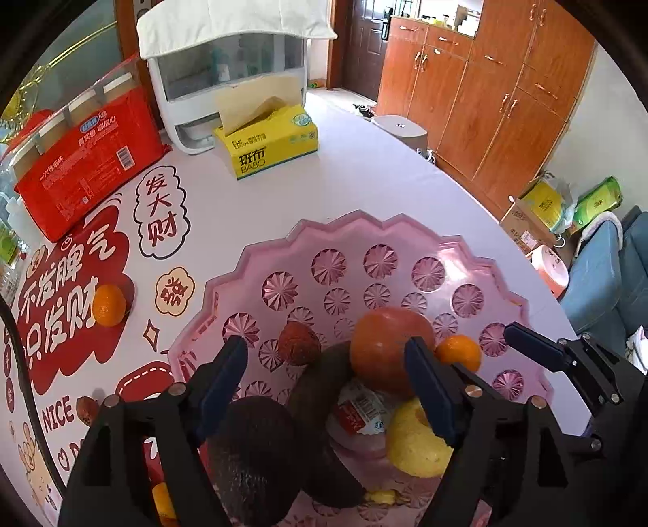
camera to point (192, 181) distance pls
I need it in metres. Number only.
0.313
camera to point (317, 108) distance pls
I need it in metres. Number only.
0.448
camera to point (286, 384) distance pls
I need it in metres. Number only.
0.177
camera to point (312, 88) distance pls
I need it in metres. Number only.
2.418
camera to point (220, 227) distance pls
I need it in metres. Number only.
0.270
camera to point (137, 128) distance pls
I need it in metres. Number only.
0.273
